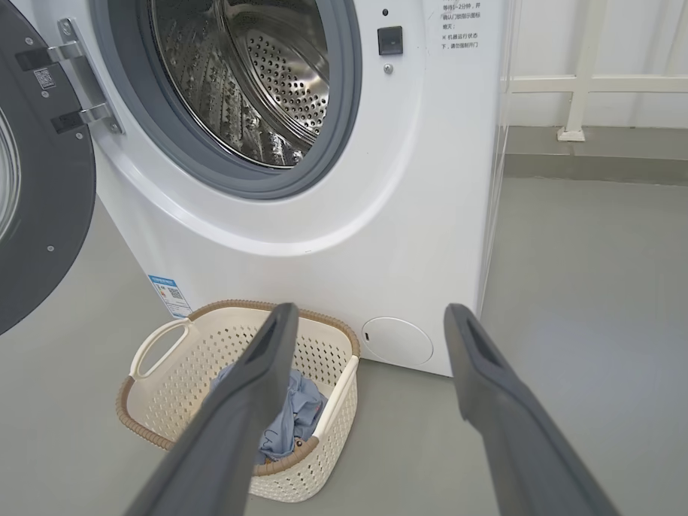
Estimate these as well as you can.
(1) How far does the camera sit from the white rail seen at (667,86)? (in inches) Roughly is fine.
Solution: 32 in.
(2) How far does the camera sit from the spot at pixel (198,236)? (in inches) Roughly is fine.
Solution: 21 in.
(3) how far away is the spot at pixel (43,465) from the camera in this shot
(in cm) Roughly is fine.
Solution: 53 cm.
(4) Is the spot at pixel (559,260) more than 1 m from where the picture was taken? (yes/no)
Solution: No.
